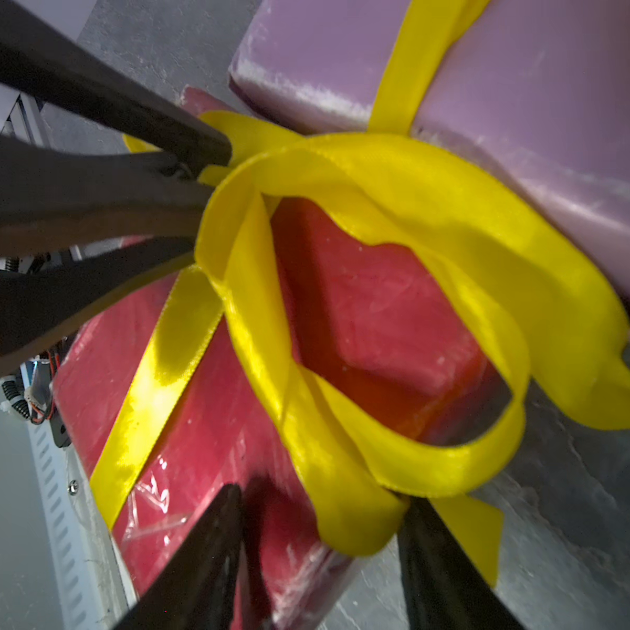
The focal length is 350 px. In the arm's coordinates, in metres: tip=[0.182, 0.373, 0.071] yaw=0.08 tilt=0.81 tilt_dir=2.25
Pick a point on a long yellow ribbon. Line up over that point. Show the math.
Long yellow ribbon: pixel (504, 259)
Spot straight below the gripper: (318, 507)
Gap right in the picture ≈ 0.048 m
Gap up in the picture ≈ 0.054 m
Picture right, in the arm's axes = (cos(yaw), sin(yaw)) = (cos(0.08), sin(0.08)) = (0.997, 0.080)
Picture up, in the arm's axes = (-sin(yaw), cos(yaw)) = (-0.080, 0.997)
Move = gap right × picture right + gap up × picture up = 0.048 × (0.997, 0.080) + 0.054 × (-0.080, 0.997) = (0.044, 0.058) m
New position = tip + move = (0.182, 0.373) + (0.044, 0.058) = (0.226, 0.431) m
Length of the move = √(0.044² + 0.058²) = 0.073 m
Lined up before the move (within 0.02 m)? 0.073 ≥ 0.02, so no
